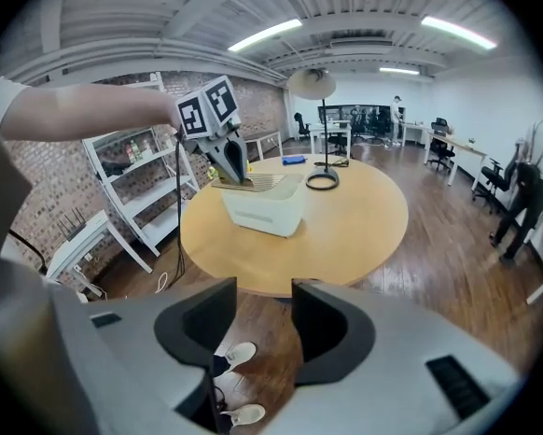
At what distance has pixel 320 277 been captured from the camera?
0.248 metres

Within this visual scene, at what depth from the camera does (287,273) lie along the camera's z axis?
0.873 ft

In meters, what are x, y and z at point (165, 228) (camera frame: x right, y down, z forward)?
(-1.262, 0.141, 1.436)

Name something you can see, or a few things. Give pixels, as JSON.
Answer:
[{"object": "clear ribbed lid", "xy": [255, 183]}]

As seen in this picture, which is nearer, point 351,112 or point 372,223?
point 372,223

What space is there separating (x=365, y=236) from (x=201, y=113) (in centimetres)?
38.9

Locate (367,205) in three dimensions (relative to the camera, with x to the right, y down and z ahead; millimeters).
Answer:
(283, -32, 374)

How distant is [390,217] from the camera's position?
12.66 inches

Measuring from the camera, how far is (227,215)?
45.5 centimetres

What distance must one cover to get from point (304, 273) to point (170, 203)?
7.448 ft

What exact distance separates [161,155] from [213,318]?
1.774 meters

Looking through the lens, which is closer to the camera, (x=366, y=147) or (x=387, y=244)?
(x=387, y=244)

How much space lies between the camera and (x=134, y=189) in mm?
1379

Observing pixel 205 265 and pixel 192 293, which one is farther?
pixel 205 265

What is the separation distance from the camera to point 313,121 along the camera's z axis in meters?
4.164

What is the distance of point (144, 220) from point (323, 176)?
2.210 m

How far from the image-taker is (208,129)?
16.2 centimetres

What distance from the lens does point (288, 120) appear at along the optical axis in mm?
4816
